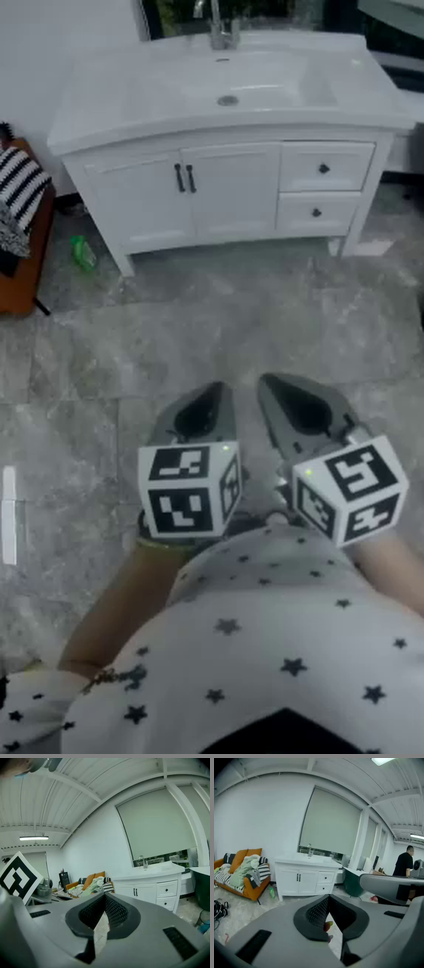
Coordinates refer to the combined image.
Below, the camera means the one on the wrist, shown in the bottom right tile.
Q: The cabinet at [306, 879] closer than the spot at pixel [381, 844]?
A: yep
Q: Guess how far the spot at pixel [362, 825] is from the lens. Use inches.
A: 55.1in
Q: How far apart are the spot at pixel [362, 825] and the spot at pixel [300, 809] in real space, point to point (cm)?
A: 173.3cm
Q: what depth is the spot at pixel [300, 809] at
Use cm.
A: 102.2cm
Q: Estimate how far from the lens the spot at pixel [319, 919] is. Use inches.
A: 2.9in
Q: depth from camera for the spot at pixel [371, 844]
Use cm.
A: 181.9cm
